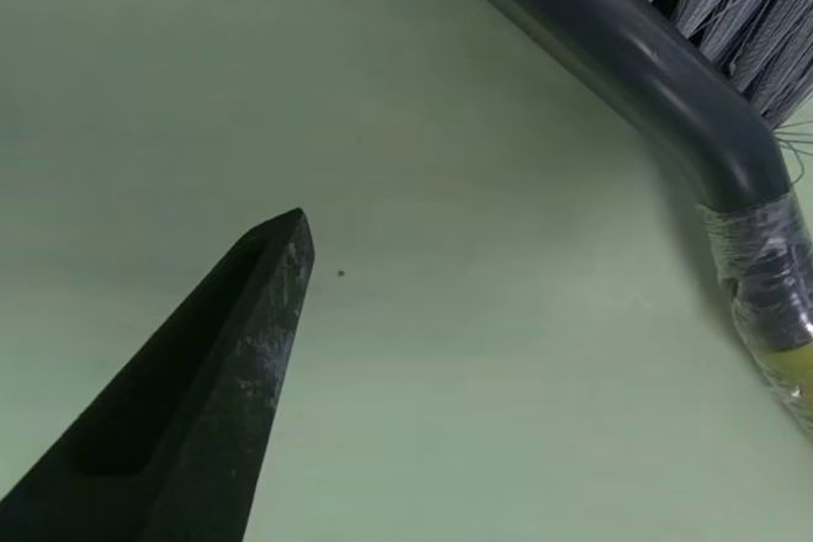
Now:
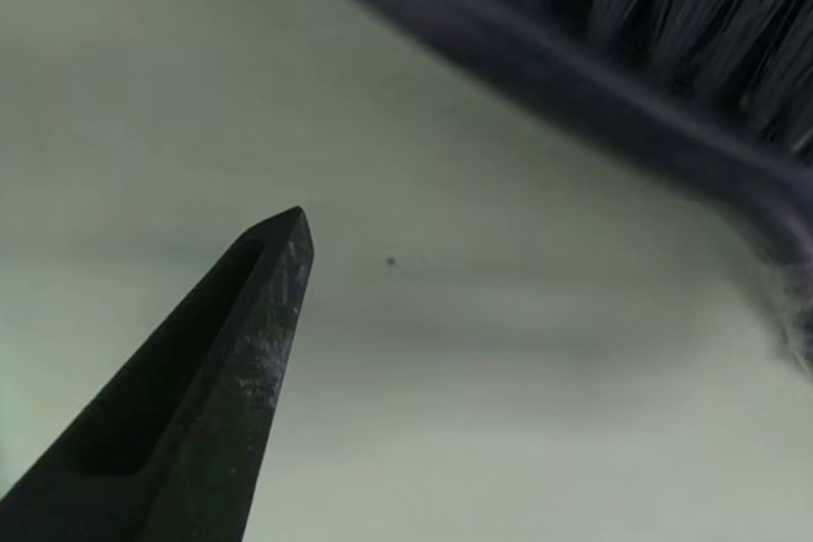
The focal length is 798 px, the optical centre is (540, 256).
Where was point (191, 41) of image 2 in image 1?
[169, 75]
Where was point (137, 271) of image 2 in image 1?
[105, 280]
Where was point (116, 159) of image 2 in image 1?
[91, 178]
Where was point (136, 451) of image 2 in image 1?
on the gripper
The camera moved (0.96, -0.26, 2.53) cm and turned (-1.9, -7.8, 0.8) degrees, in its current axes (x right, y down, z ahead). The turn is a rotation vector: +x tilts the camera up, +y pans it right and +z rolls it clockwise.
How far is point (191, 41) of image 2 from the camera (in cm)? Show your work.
In image 1: (169, 75)
Lens distortion: small
Corrected for the turn = (169, 75) rotated by (1.9, 7.8, -0.8) degrees = (289, 61)
Shift in x = 289 - 191 = 98 px
Pixels from centre = 289 - 540 = -251 px
Depth = (focal length * move right - pixels from centre * move ahead) / shift = (798 * 0.96 - (-251) * 2.53) / 98 = (766.08 - (-635.03)) / 98 = 1401.11 / 98 = 14.3 cm
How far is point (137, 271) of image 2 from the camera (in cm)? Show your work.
In image 1: (105, 280)
Lens distortion: small
Corrected for the turn = (105, 280) rotated by (1.9, 7.8, -0.8) degrees = (237, 258)
Shift in x = 237 - 137 = 100 px
Pixels from centre = 237 - 540 = -303 px
Depth = (focal length * move right - pixels from centre * move ahead) / shift = (798 * 0.96 - (-303) * 2.53) / 100 = (766.08 - (-766.59)) / 100 = 1532.67 / 100 = 15.3 cm
